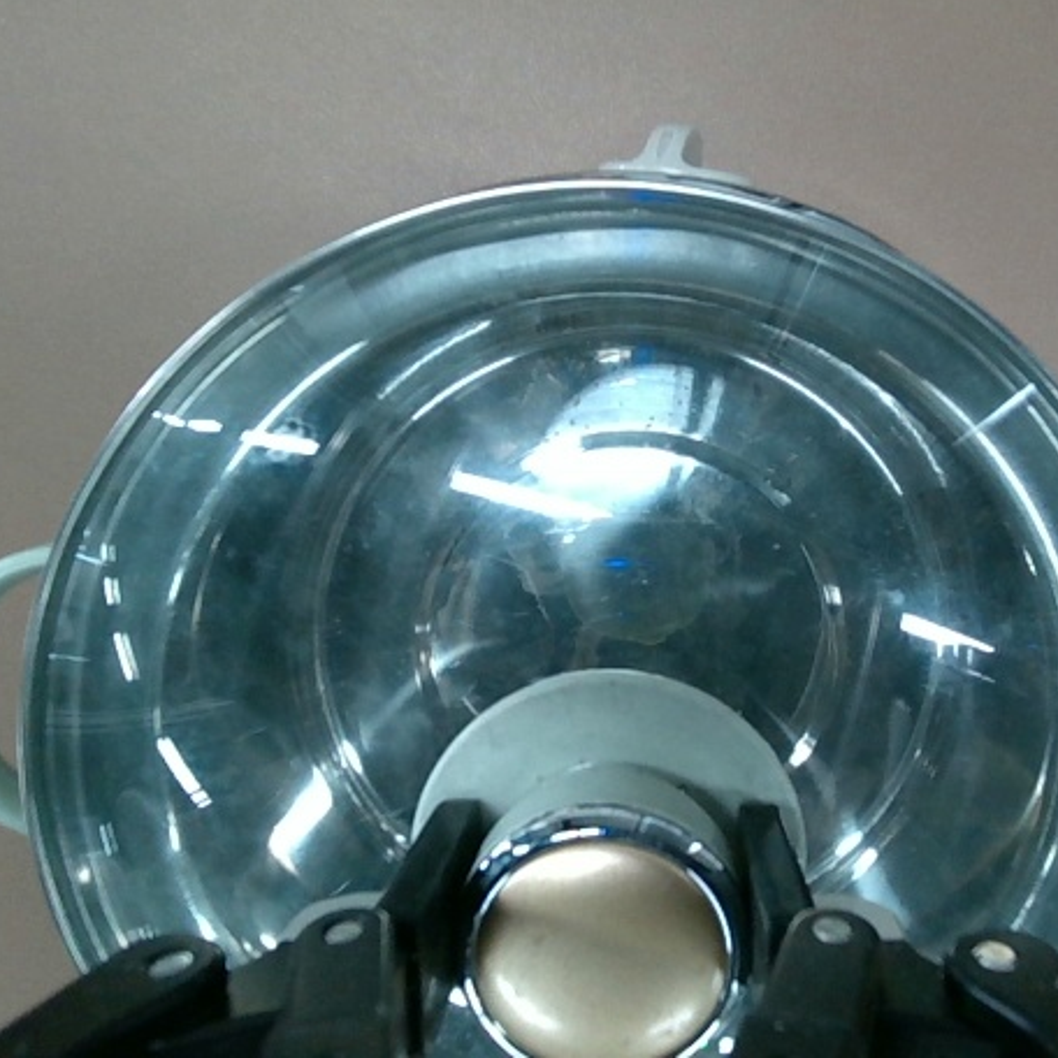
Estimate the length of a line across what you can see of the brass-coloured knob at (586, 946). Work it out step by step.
Actual span ~ 3.7 cm
Endpoints: (472, 946), (727, 946)
Apparent span = 727 - 472 = 255 px
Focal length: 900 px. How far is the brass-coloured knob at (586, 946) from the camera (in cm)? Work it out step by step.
Depth = focal length * actual span / apparent span = 900 * 3.7 / 255 = 13.1 cm
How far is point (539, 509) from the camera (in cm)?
19.1
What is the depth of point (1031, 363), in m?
0.17
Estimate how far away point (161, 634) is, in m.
0.18
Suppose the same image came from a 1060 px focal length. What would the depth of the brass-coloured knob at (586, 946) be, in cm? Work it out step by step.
Depth = focal length * actual span / apparent span = 1060 * 3.7 / 255 = 15.4 cm
